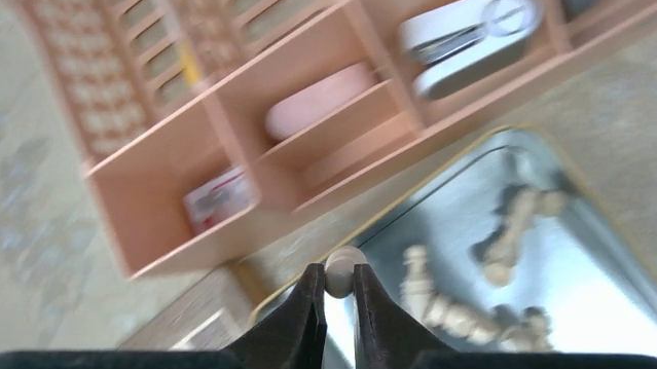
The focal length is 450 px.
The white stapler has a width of 38 mm.
